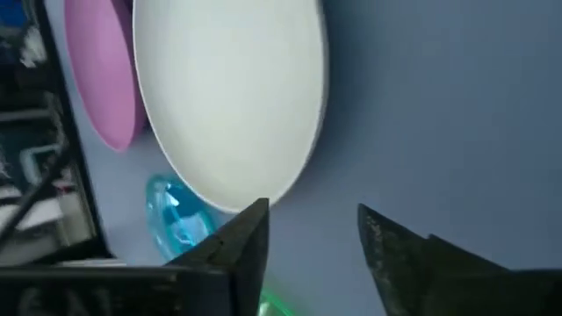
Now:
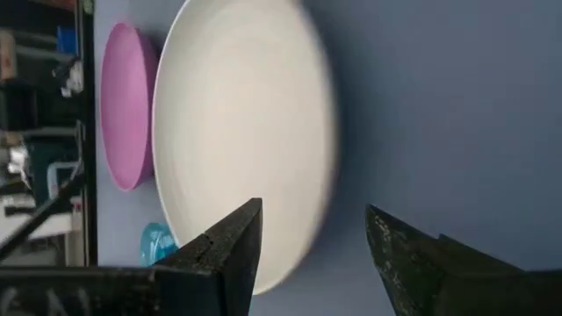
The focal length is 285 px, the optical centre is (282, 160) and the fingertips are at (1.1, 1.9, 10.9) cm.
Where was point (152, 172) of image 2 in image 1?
[147, 125]
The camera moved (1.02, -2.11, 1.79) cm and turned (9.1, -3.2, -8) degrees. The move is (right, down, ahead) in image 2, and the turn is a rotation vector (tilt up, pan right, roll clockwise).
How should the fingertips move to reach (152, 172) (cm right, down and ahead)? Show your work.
Match in image 1: (147, 125)
Lens distortion: small, but there's too little parallax to triangulate reliably
Depth ≈ 30.3 cm
Right of the camera = (x − centre x) × depth / focal length = (152 − 282) × 30.3 / 285 = -13.8 cm
Down from the camera = (y − centre y) × depth / focal length = (172 − 160) × 30.3 / 285 = 1.3 cm
From the fingertips = (right, down, depth) − fingertips = (-13.8, 1.3, 30.3) − (1.1, 1.9, 10.9) = (-14.9, -0.6, 19.4) cm
Would closing now pinch that exact spot? no
